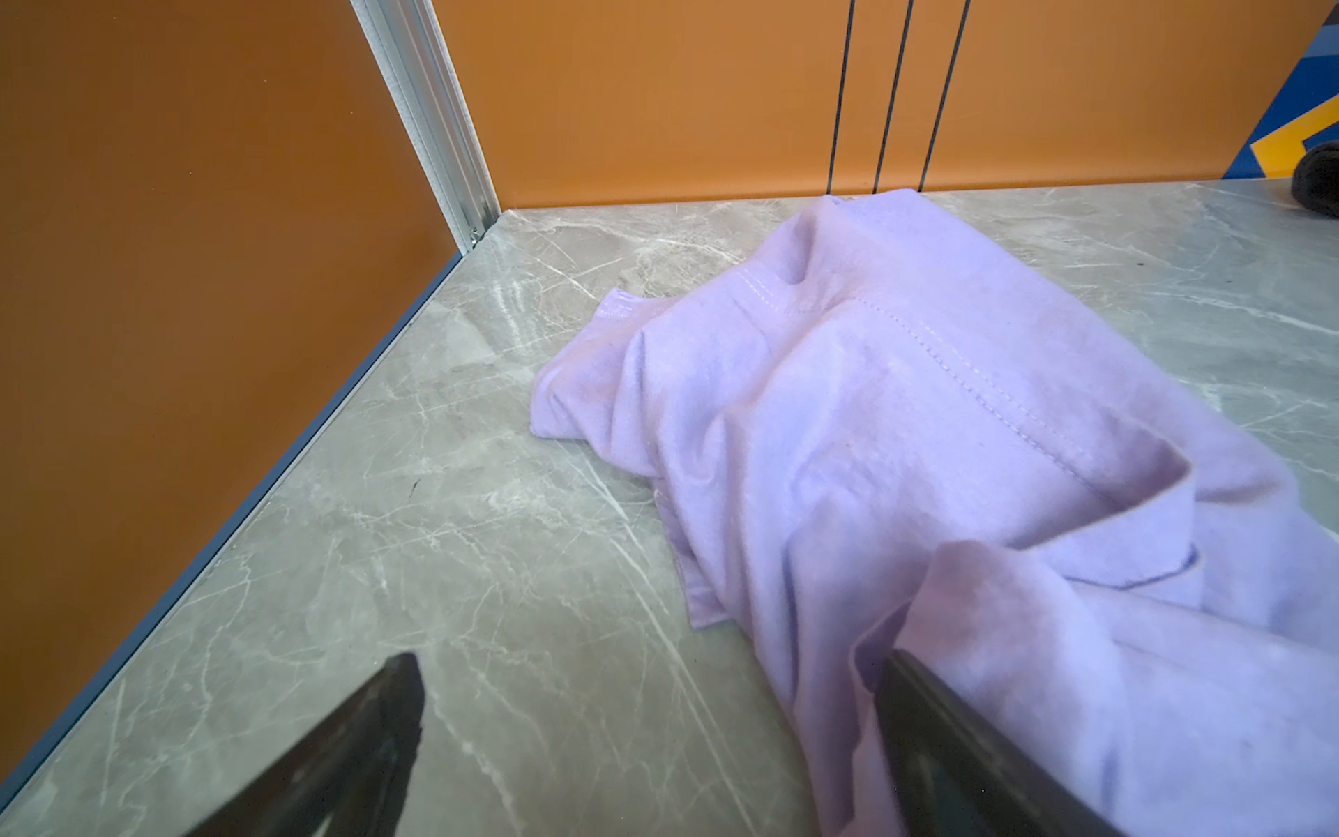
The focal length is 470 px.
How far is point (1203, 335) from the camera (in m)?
0.227
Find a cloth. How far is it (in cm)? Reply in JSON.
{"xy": [936, 475], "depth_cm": 14.2}
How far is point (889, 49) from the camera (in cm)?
33.6
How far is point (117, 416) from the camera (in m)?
0.232
